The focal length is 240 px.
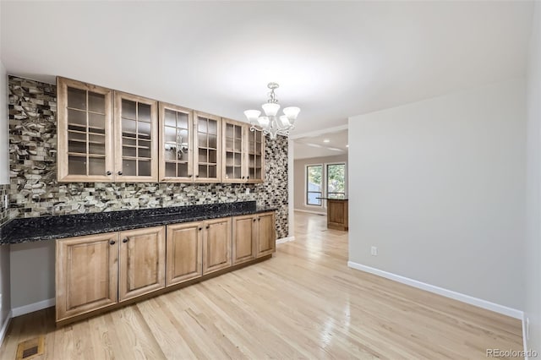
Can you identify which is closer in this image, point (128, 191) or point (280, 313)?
point (280, 313)

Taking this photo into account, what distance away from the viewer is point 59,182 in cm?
245

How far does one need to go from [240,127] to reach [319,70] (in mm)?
2130

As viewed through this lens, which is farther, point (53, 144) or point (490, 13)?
point (53, 144)

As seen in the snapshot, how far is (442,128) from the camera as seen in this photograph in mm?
2881

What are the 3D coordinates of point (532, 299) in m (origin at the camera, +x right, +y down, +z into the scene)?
(1.75, 0.80, 1.57)

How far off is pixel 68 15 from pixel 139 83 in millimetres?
1033

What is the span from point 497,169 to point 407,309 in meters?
1.78

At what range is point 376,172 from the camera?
3.53 m

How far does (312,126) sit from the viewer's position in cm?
442

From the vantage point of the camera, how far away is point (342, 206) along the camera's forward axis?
6.76 meters

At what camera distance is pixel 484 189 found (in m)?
2.59

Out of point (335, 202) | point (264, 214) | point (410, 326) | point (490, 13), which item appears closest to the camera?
point (490, 13)

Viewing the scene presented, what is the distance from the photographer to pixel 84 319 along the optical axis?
2328 millimetres

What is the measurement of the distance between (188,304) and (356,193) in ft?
9.23

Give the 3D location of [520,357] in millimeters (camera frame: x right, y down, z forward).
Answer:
(1994, 1414, 1886)

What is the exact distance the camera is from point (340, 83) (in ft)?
8.22

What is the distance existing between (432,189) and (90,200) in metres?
4.18

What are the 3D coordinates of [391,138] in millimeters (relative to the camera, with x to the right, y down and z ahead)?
(1724, -595, 3357)

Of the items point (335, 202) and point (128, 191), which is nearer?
point (128, 191)

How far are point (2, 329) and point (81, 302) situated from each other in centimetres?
57

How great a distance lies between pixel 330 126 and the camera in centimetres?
442

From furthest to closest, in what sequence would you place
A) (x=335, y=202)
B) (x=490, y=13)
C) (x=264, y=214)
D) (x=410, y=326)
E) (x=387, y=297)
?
1. (x=335, y=202)
2. (x=264, y=214)
3. (x=387, y=297)
4. (x=410, y=326)
5. (x=490, y=13)
